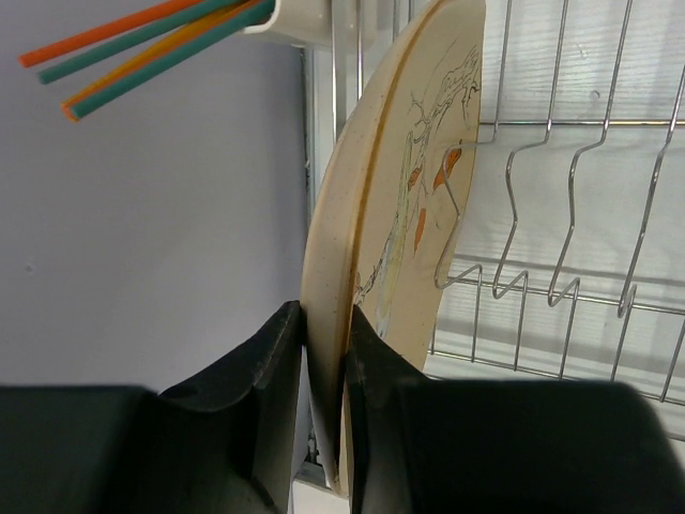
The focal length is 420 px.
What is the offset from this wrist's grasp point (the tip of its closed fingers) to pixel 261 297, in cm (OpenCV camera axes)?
(-5.9, 1.2, 20.8)

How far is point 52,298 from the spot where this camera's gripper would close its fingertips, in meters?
0.141

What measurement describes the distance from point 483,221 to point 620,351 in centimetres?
13.1

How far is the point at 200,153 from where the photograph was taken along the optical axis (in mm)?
270

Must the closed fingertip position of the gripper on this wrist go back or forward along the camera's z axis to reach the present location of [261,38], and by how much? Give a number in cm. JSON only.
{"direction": "forward", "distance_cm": 4.5}

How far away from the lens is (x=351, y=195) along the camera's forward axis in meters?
0.110

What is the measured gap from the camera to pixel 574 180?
0.893 ft

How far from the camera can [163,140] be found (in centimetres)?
24.2

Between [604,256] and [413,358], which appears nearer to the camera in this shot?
[413,358]

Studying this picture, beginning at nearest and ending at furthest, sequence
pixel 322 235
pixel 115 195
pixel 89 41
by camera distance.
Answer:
pixel 322 235, pixel 89 41, pixel 115 195

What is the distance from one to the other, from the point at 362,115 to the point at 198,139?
18.0cm

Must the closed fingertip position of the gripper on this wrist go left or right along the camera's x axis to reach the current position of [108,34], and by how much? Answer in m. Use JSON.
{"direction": "left", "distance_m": 0.085}

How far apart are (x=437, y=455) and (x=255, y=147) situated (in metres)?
0.315

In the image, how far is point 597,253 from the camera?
0.278 metres

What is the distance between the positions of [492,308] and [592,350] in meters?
0.073

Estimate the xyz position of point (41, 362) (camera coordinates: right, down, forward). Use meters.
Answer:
(-0.142, 0.047, 0.198)

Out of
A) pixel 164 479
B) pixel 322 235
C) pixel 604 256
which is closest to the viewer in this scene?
pixel 164 479

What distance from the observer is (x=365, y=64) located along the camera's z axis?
11.97 inches

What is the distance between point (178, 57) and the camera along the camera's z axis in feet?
0.546

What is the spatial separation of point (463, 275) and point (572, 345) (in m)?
0.092

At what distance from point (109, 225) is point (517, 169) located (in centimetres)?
25.6

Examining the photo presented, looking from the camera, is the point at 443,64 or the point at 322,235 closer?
the point at 322,235

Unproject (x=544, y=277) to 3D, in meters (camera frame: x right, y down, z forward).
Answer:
(0.148, 0.010, 0.298)

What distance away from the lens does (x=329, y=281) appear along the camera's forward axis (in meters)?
0.112

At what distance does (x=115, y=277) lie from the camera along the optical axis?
228mm

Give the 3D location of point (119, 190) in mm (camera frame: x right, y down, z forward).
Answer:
(-117, -39, 222)

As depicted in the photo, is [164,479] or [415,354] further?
[415,354]
